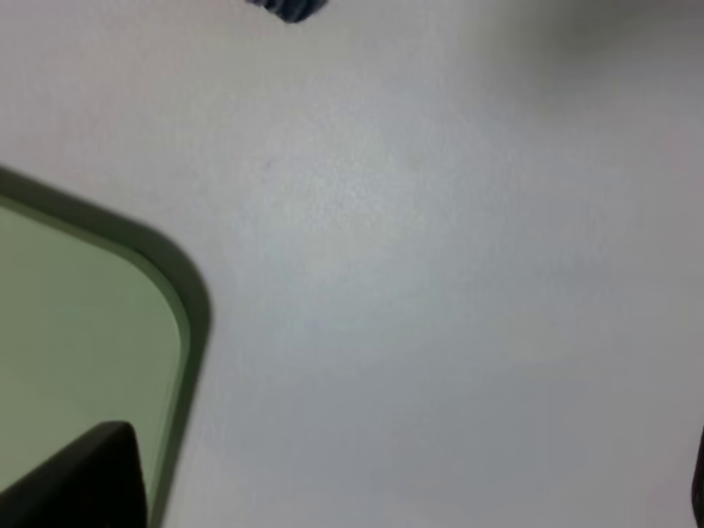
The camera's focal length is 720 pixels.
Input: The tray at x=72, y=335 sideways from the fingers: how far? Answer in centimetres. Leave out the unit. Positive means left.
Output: +13.3
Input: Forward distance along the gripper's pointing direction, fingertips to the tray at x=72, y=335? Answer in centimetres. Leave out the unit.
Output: 17.0
